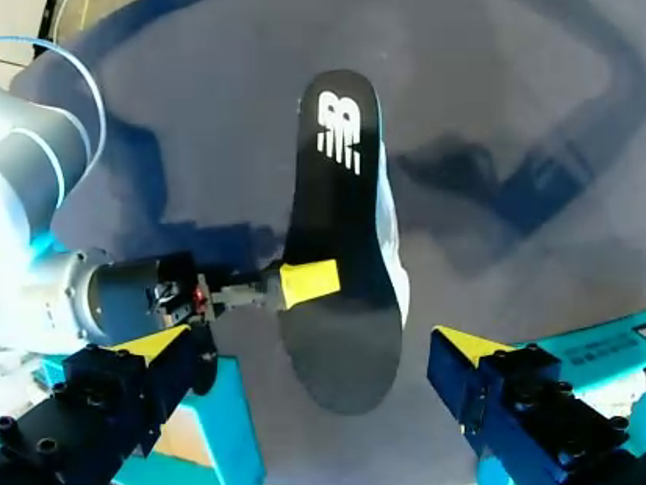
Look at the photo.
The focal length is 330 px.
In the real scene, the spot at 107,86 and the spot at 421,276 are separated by 60.6 centimetres, point to point.
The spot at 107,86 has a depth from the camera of 45.1 centimetres.
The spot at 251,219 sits 44.8 centimetres from the camera.
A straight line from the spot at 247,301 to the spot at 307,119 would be 13.1 centimetres long.
